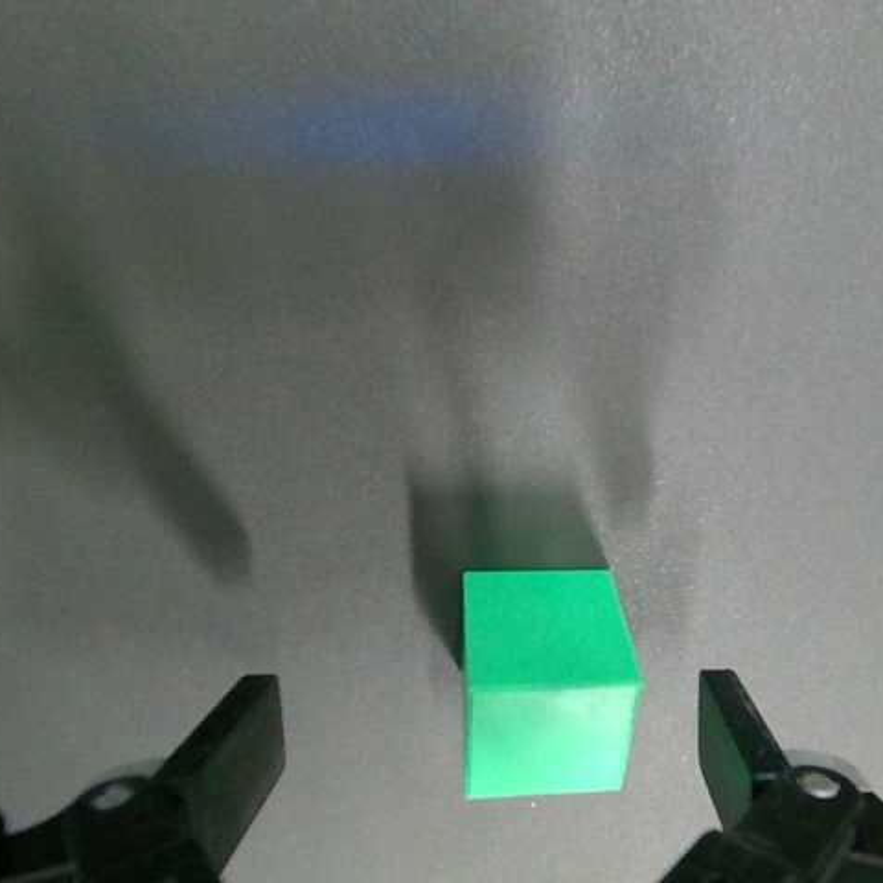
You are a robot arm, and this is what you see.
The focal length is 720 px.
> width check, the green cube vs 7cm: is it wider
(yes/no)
No.
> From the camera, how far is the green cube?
It's about 14.0cm away.
